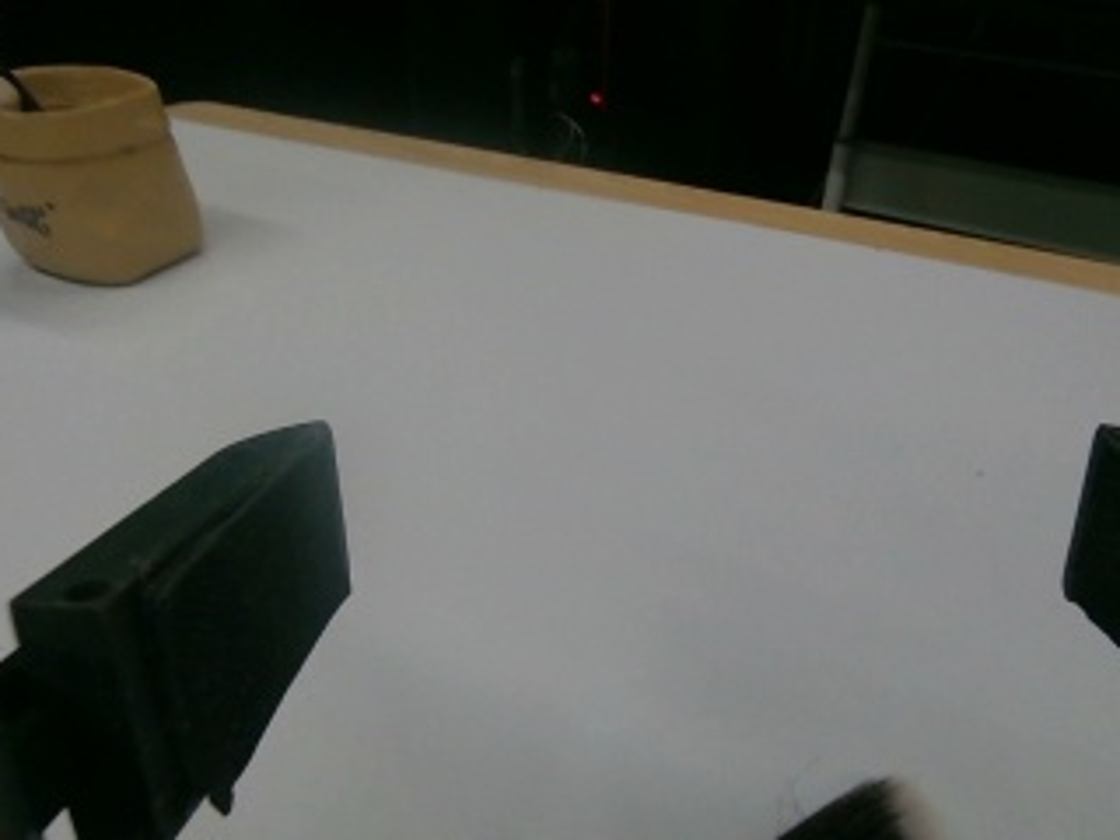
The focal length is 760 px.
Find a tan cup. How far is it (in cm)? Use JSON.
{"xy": [89, 190], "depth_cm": 31.7}
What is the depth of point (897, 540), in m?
0.231
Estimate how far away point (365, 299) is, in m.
0.340
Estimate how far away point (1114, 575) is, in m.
0.083
